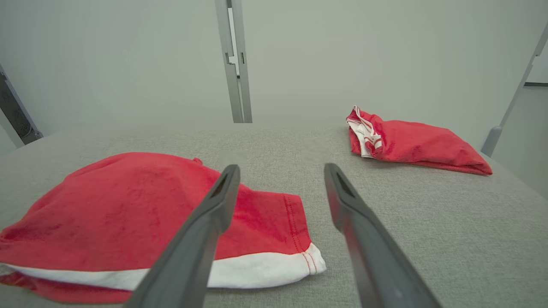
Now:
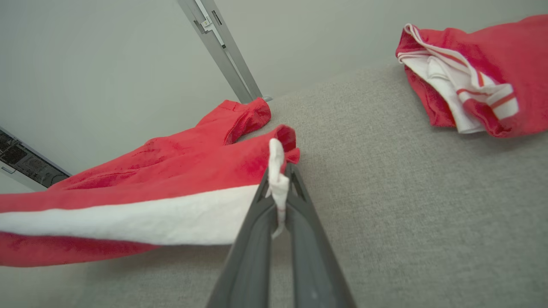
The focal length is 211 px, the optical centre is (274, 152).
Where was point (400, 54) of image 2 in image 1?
[348, 119]
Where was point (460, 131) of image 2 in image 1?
[361, 155]
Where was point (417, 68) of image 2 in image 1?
[353, 126]
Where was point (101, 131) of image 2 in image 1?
[97, 100]
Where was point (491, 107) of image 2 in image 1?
[373, 144]
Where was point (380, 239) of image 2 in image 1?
[314, 186]
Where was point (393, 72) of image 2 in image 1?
[343, 129]
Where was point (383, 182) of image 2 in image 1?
[322, 168]
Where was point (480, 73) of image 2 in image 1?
[375, 132]
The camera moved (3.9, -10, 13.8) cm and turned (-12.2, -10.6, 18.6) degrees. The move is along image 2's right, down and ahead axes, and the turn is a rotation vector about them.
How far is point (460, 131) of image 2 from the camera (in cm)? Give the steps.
Match in image 1: (361, 155)
Lens distortion: small
Without the rotation = (361, 155) rotated by (12.2, 10.6, -18.6) degrees = (403, 69)
Parallax in y = 69 - 131 = -62 px
Pixels from centre = 69 - 152 = -83 px
Depth = (focal length * move down - pixels from centre * move ahead) / parallax = (211 * (-10) - (-83) * 13.8) / (-62) = (-2110 - (-1145.4)) / (-62) = -964.6 / (-62) = 15.6 cm
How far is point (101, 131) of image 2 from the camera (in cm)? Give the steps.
Match in image 1: (97, 100)
Lens distortion: too large to triangulate
Depth ≈ 79.5 cm
